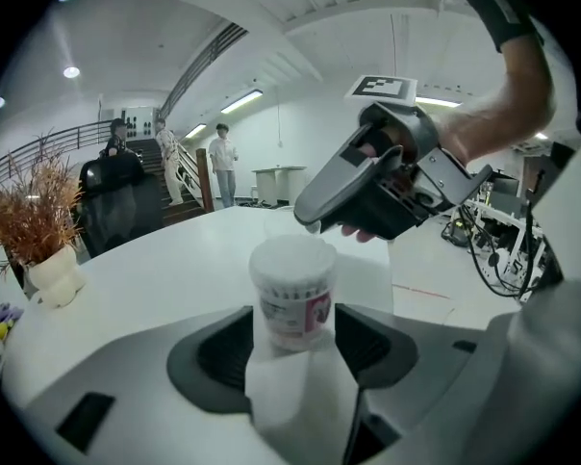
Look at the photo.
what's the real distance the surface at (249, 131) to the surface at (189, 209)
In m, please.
2.22 metres
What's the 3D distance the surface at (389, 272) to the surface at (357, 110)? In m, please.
2.79 metres
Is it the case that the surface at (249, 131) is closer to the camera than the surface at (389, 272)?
No
